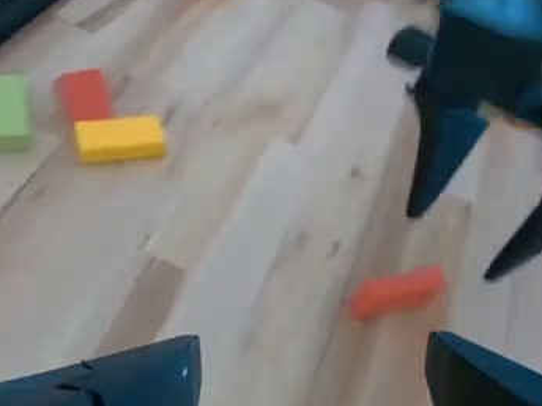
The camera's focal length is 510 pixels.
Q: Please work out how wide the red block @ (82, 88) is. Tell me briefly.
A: It measures about 0.034 metres.
